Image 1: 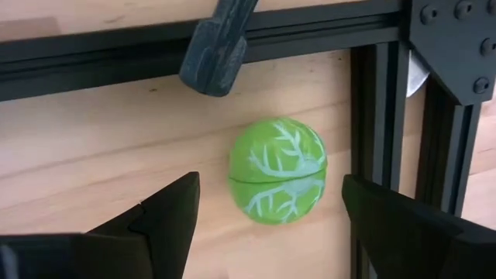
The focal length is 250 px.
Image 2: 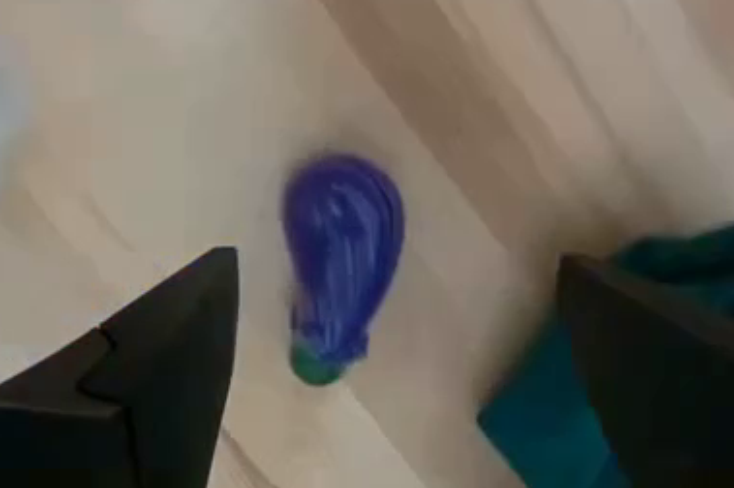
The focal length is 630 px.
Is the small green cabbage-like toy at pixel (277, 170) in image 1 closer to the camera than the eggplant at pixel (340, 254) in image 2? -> Yes.
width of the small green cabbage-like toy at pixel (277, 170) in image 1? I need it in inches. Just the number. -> 1.8
